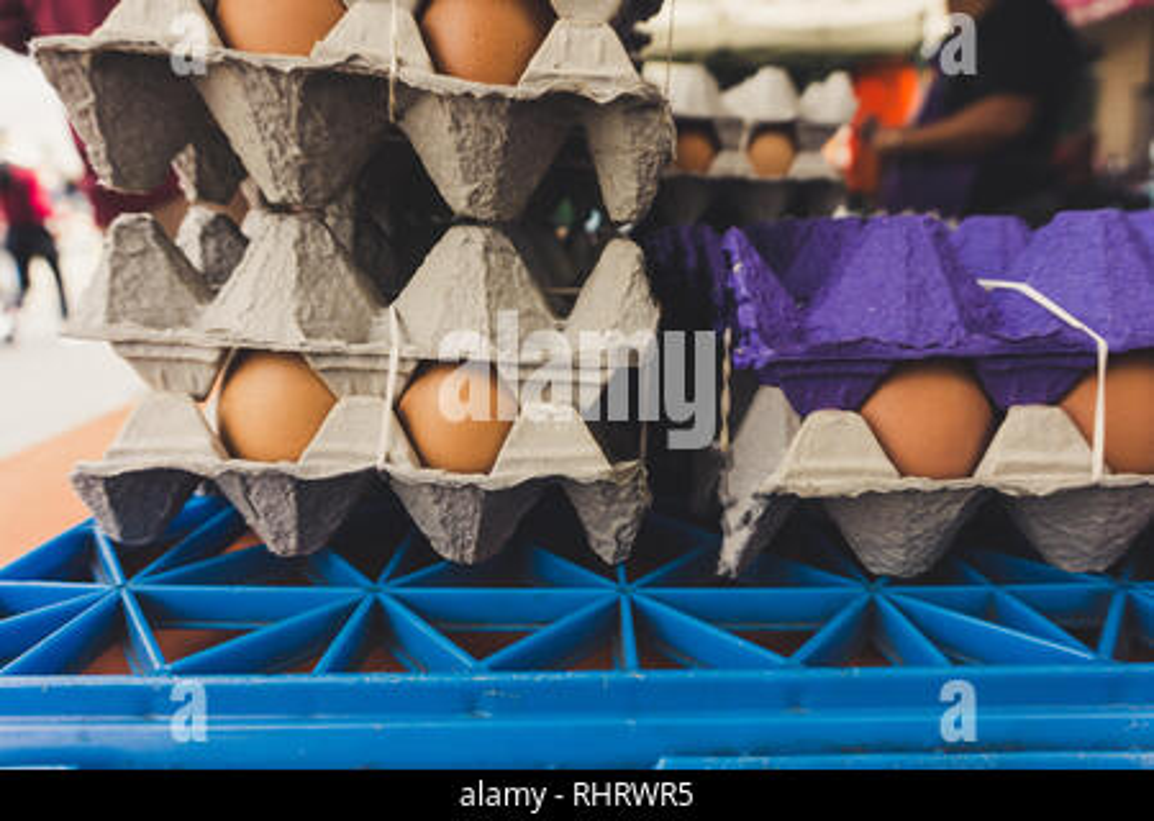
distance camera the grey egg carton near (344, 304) 32.7 cm.
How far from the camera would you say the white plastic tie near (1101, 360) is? 31.0 cm.
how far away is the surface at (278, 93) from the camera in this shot 30.3 cm.
